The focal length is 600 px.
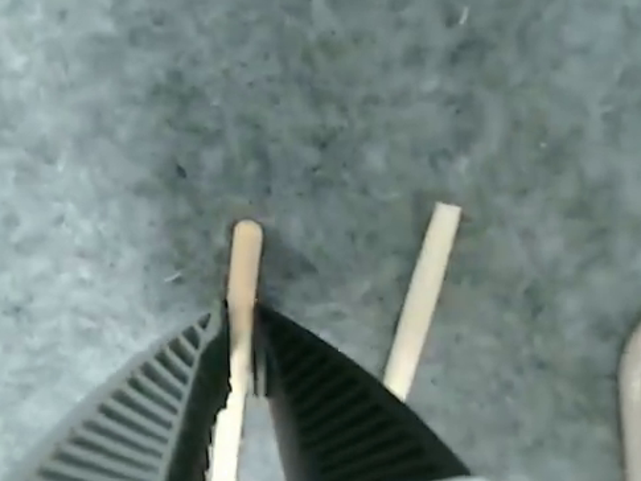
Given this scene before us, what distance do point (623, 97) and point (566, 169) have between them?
17 mm

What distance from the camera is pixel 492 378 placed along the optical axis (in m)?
0.138

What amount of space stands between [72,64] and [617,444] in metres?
0.147

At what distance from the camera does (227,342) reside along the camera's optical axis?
11.9 cm

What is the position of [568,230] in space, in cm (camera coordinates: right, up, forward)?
(5.2, 0.2, 12.9)

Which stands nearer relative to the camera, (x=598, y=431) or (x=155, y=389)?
(x=155, y=389)

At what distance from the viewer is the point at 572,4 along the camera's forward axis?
0.116 meters

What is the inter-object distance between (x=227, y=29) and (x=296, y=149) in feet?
0.087

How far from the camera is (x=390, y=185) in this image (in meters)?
0.124

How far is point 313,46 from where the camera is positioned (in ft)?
0.380

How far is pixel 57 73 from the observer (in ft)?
0.378

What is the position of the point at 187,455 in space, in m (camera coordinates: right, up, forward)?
(-0.021, -0.033, 0.092)

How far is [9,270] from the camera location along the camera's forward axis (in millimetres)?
126

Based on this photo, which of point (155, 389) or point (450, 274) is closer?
point (155, 389)

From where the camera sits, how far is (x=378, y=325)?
134 millimetres

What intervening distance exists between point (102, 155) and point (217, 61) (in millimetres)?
30

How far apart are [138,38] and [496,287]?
0.295 ft

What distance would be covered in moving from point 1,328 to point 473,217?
0.106 m

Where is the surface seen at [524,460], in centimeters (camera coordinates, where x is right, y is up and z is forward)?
(4.8, -5.3, 14.5)

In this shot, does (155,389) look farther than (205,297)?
No

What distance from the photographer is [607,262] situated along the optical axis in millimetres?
131
